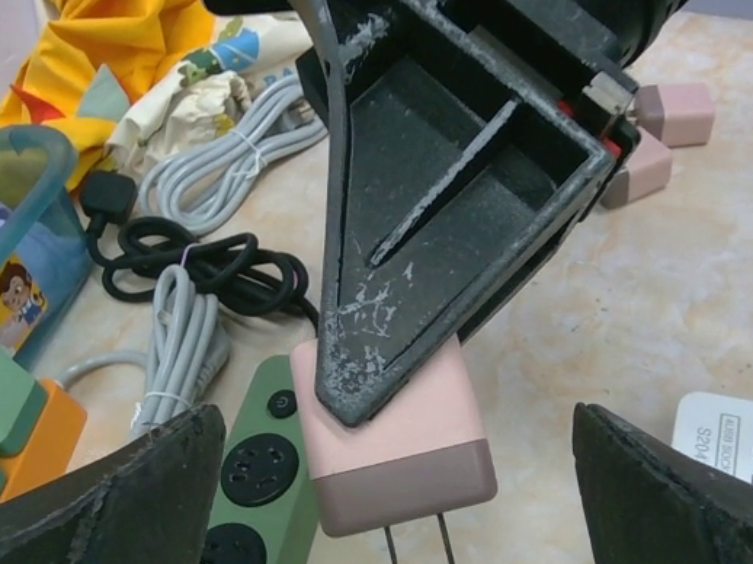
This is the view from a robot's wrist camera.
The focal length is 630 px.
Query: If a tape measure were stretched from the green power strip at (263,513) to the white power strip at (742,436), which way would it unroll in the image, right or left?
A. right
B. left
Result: A. right
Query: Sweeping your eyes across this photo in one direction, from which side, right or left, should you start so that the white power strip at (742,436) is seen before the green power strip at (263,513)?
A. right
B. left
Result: A. right
